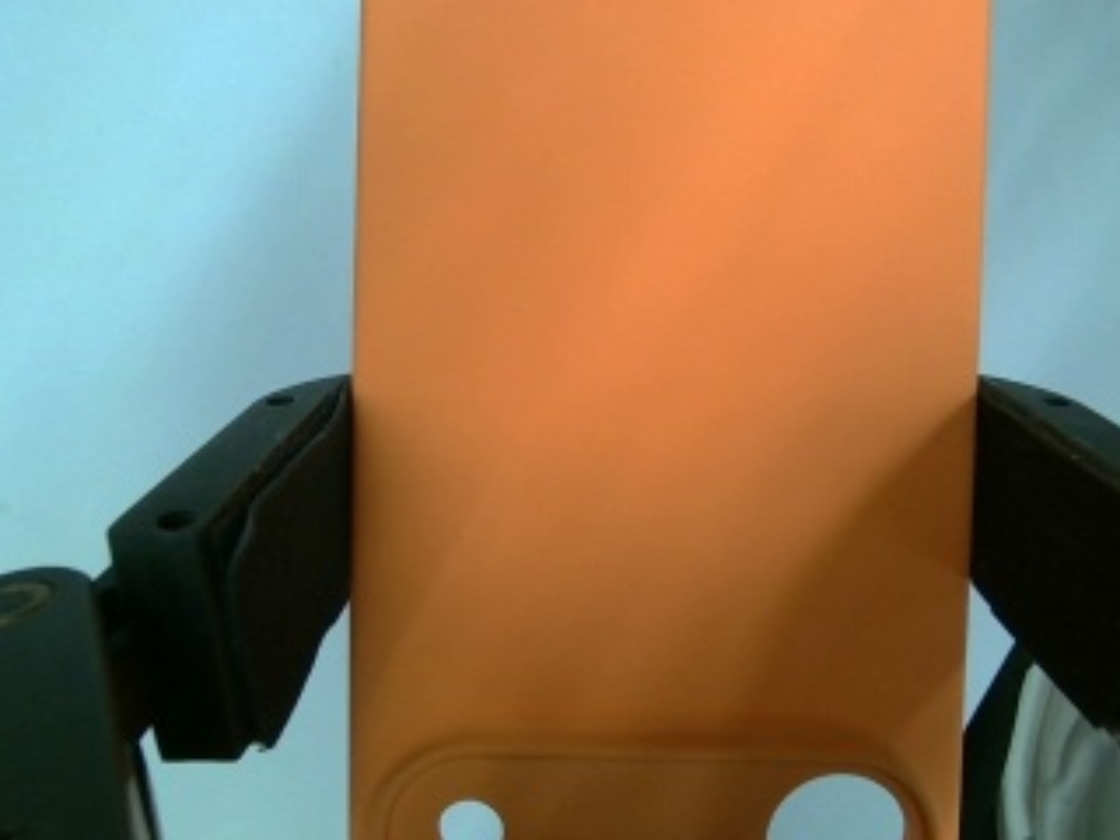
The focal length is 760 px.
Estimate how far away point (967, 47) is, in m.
0.084
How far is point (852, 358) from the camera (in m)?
0.085
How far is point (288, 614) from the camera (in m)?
0.073
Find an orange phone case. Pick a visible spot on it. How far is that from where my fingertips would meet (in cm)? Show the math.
Where the fingertips would meet: pixel (677, 433), depth: about 11.2 cm
Orange phone case: pixel (666, 218), depth: about 8.4 cm
Forward = object depth - fingertip depth = 8.4 - 11.2 = -2.8 cm
Right of the fingertips: about -0.4 cm
Down from the fingertips: about -2.4 cm
Distance = sqrt(forward^2 + right^2 + down^2) = sqrt((-2.8)^2 + (-0.4)^2 + (-2.4)^2) = 3.7 cm
